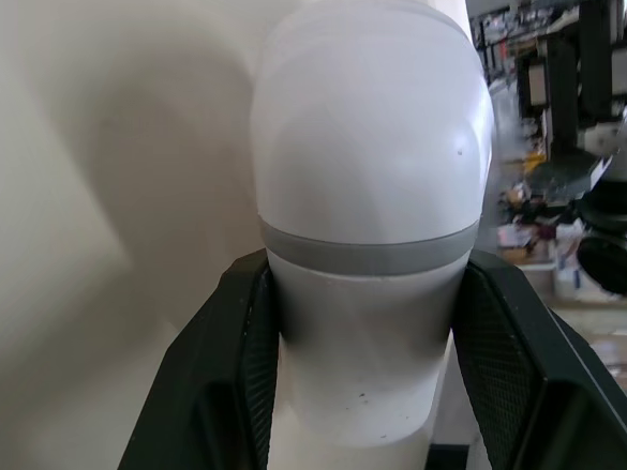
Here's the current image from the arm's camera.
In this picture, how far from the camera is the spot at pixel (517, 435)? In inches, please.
Roughly 2.5in from the viewpoint.
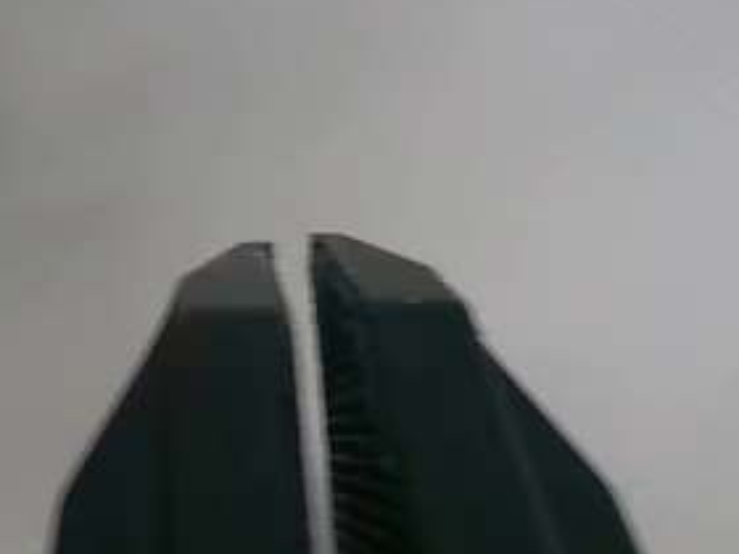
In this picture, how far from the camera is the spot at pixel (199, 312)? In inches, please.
Roughly 3.0in from the viewpoint.
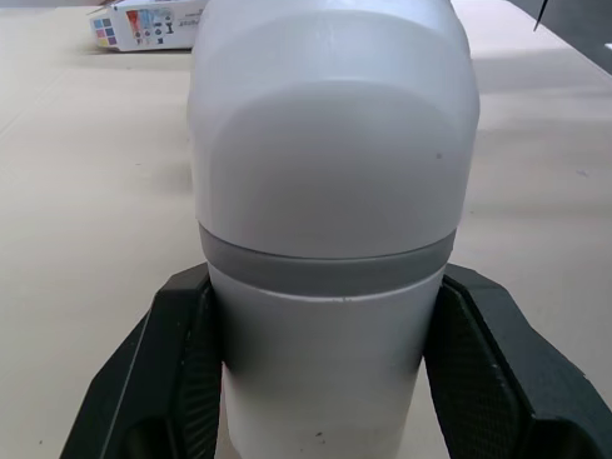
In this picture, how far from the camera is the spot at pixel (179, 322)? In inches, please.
Roughly 2.8in from the viewpoint.
